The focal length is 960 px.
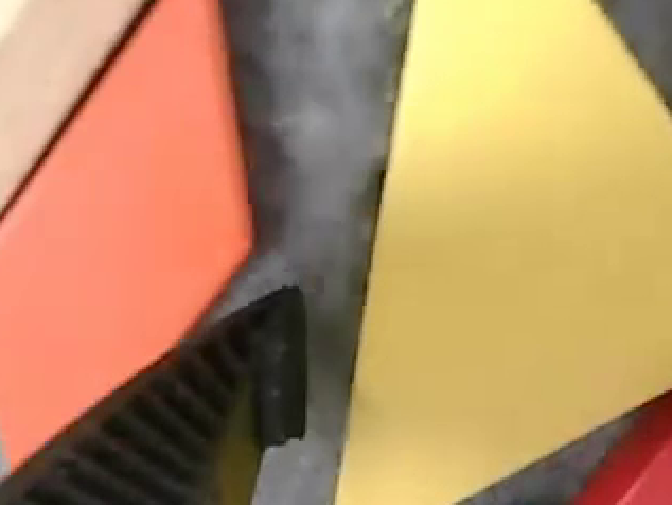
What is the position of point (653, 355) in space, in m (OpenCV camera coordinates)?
(0.038, 0.012, 0.116)

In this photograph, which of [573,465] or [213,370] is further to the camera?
[573,465]

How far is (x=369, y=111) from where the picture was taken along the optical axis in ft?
0.38

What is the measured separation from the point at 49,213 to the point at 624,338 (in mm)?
70

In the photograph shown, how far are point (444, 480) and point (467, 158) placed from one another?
4.3 cm

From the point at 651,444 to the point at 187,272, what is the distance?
6.6 centimetres

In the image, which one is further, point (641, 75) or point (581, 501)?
point (581, 501)

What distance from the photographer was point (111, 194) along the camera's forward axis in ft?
0.37

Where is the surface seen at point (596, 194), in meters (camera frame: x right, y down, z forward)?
(0.029, -0.007, 0.108)

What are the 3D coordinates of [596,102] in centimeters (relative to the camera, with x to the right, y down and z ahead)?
(2.8, -1.6, 10.4)

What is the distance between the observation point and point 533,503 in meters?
0.14

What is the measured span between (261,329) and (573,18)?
4.9cm

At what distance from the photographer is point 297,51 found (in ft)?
0.37

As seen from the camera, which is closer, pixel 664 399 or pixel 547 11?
pixel 547 11

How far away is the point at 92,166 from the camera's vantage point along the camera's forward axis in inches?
4.43

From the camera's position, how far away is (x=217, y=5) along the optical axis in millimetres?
107

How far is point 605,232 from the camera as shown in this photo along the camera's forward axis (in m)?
0.11

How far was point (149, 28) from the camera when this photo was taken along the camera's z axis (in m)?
0.11

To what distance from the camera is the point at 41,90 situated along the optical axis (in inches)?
4.32

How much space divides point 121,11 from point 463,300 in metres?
0.05
